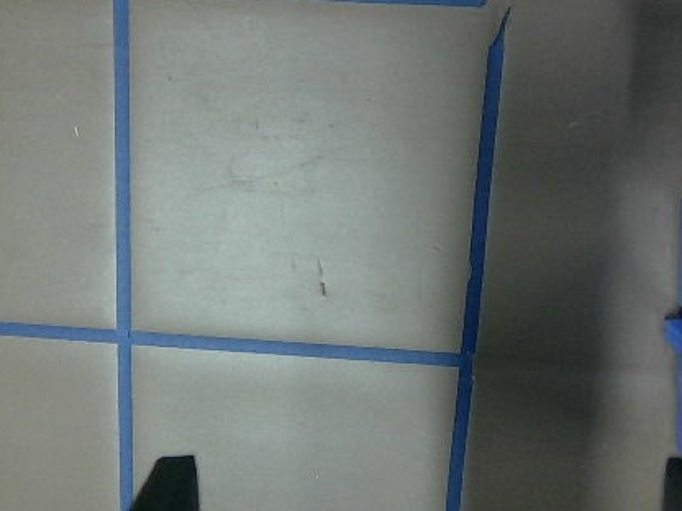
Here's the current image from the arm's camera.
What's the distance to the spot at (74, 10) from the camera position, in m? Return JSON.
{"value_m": 0.475}
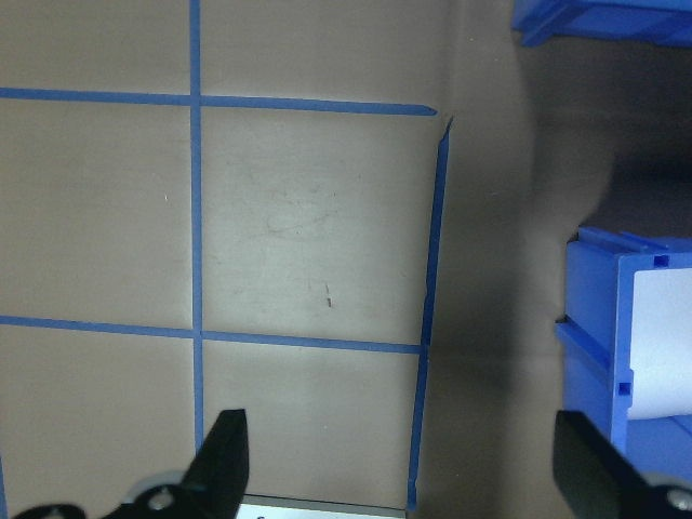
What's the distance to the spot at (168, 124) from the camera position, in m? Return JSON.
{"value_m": 0.477}
